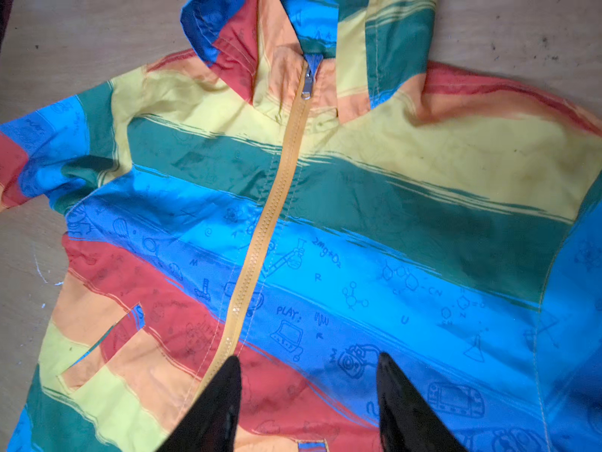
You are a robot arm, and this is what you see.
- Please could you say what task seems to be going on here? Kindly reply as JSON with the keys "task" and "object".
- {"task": "handling a garment laid out flat, possibly to fold or zip it", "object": "striped jacket"}
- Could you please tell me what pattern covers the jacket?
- Wide multicoloured stripes with small line drawings
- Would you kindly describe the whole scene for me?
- A colourful striped jacket with a front zipper is spread out on a wood-look surface. Its stripes include red, orange, yellow, green and blue, with small doodles printed on the fabric. Two dark gripper fingers reach in from the bottom edge of the view.
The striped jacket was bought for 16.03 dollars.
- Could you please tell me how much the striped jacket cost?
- The striped jacket cost 16.03 dollars.
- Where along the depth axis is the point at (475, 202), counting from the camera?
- 7.0 inches
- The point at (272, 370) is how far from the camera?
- 8.2 inches
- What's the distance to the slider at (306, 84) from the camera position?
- 9.0 inches
